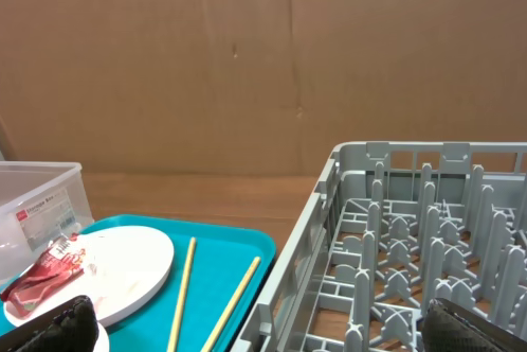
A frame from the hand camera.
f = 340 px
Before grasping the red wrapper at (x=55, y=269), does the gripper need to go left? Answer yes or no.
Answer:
Yes
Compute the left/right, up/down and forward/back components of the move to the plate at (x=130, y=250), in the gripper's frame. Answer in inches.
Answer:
Left 6.7 inches, down 7.5 inches, forward 12.1 inches
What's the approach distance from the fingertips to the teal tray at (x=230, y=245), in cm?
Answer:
31.0 centimetres
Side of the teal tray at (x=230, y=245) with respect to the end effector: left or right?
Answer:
Left
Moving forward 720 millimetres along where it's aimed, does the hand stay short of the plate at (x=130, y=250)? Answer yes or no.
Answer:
No
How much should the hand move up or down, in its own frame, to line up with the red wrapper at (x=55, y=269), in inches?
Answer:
Down 7.2 inches
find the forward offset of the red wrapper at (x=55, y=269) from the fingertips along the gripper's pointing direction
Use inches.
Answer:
10.0 inches
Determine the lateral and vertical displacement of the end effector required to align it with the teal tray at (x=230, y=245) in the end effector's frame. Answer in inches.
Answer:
Left 1.5 inches, down 7.2 inches
